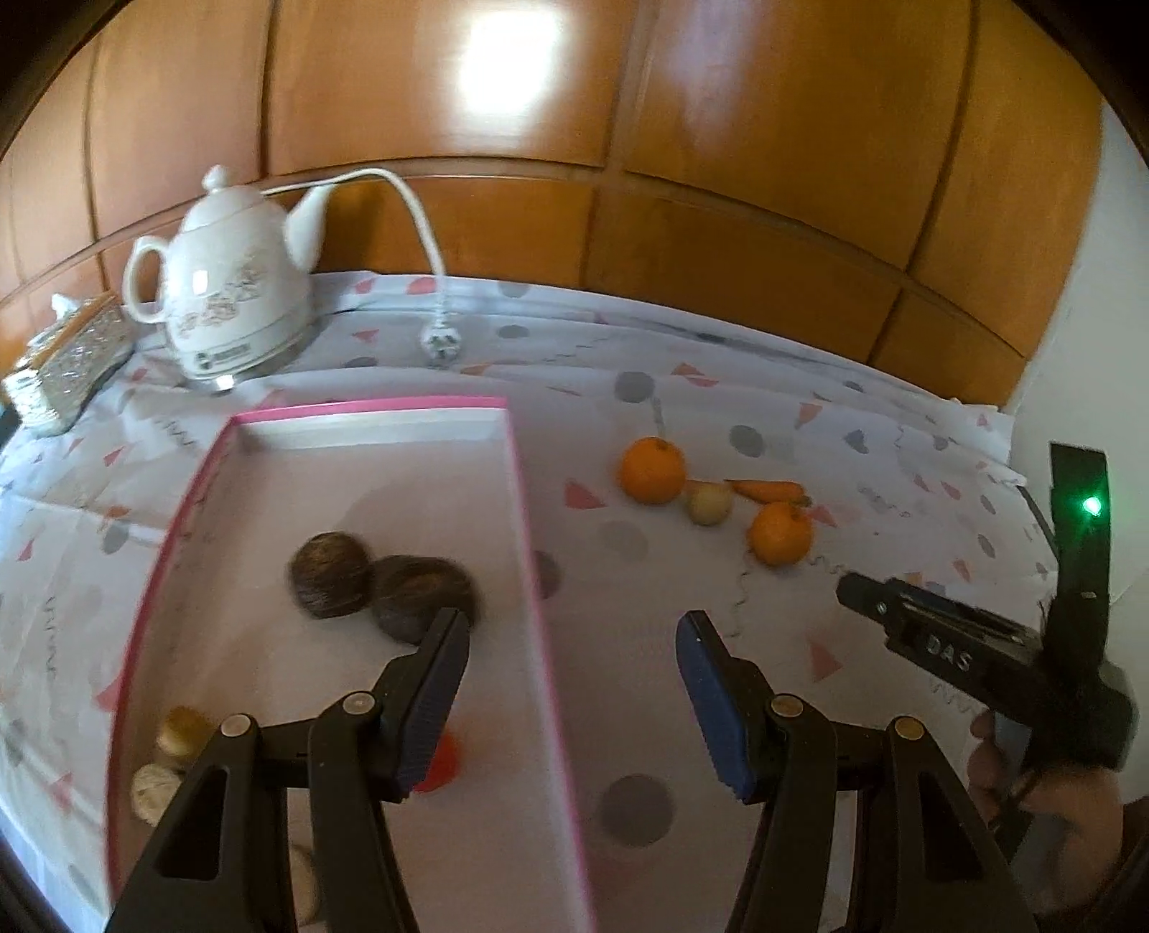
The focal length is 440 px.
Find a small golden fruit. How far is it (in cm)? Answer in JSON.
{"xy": [708, 500], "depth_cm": 24.8}
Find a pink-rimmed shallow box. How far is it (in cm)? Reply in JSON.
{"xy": [404, 474], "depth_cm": 23.9}
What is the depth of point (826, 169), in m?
0.303
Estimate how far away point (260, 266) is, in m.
0.247
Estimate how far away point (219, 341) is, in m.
0.257
